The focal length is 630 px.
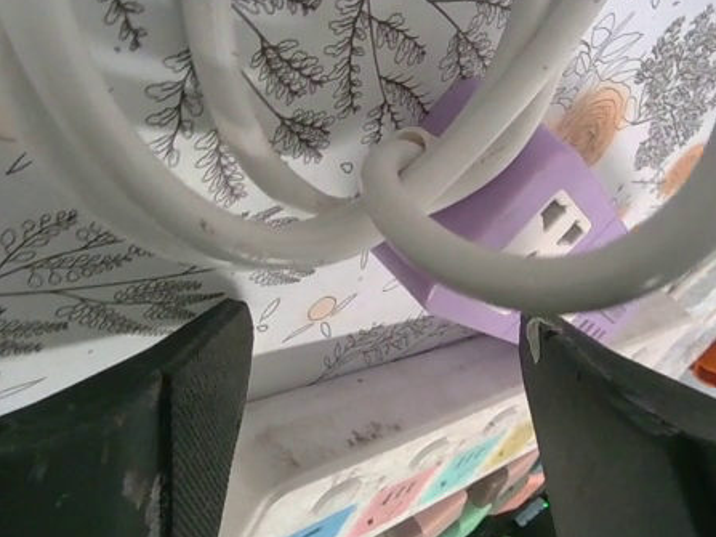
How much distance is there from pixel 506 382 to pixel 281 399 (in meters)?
0.094

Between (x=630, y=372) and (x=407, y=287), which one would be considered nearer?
(x=630, y=372)

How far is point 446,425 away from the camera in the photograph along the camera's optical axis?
0.696 feet

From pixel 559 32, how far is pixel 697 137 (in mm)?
183

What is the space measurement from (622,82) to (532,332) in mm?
99

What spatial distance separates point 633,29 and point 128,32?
0.461 ft

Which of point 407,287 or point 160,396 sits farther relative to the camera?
point 407,287

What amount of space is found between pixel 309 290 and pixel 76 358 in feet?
0.191

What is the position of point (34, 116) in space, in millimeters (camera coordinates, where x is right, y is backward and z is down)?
(-45, -88, -21)

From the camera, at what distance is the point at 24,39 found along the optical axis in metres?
0.075

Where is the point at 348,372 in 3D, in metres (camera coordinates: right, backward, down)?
(-0.003, -0.213, 0.035)

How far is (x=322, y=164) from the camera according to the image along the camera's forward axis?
13.6cm

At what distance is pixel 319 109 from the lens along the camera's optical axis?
0.124m

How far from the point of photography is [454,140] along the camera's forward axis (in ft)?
0.376

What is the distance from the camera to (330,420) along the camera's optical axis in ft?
0.622

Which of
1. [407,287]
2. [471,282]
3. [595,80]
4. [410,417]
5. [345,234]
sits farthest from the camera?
[410,417]

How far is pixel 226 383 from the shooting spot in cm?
13.1

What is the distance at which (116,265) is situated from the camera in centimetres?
12.2

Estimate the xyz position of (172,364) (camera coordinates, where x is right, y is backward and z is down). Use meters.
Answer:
(-0.030, -0.103, 0.016)

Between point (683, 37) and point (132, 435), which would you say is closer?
point (132, 435)

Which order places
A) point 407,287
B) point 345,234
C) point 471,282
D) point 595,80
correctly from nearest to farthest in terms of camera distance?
1. point 471,282
2. point 345,234
3. point 407,287
4. point 595,80

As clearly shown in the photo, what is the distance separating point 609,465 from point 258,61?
0.279ft

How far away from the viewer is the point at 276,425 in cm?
18.0
